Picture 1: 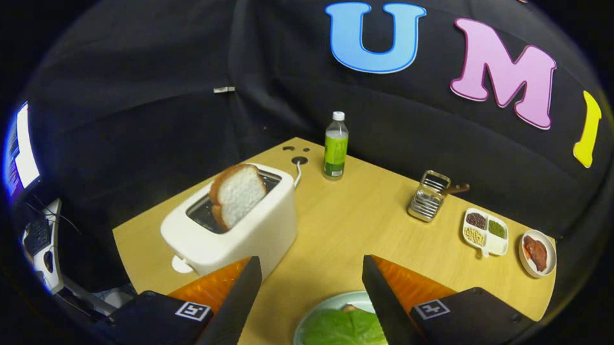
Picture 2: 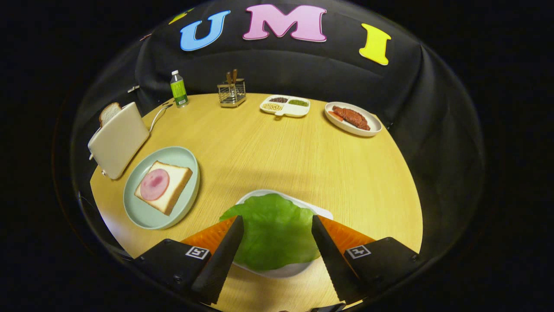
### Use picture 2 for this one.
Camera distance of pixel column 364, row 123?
Pixel column 364, row 123 sits about 374 mm away.

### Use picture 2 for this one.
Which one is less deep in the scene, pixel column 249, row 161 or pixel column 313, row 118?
That's pixel column 249, row 161.

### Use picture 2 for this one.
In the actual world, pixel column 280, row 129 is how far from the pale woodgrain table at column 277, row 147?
Estimated: 79 mm.

